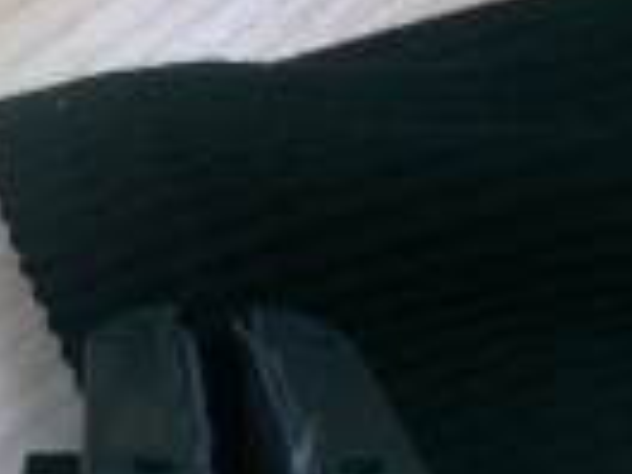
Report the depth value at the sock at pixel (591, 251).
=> 12.0 cm.
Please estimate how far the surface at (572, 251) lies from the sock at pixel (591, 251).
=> 0.2 cm.
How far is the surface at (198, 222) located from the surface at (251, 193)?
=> 0.7 cm.
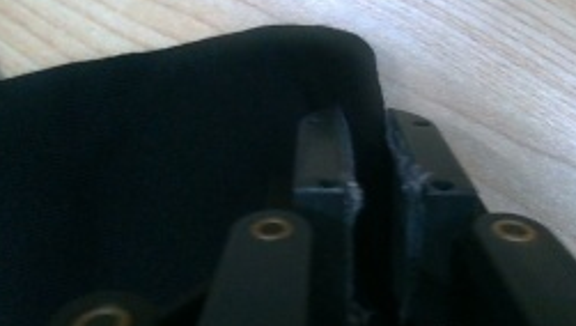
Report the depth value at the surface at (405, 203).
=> 7.8 cm.
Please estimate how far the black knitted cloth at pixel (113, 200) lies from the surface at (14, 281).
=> 2.3 cm.
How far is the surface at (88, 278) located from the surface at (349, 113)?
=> 5.9 cm.
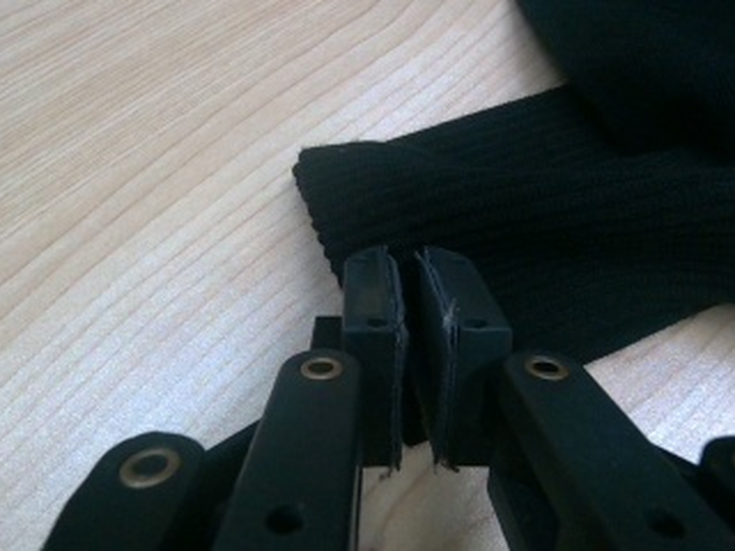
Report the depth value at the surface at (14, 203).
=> 14.0 cm.
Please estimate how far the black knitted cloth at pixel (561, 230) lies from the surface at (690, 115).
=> 5.0 cm.
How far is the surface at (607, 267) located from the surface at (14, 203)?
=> 16.2 cm.
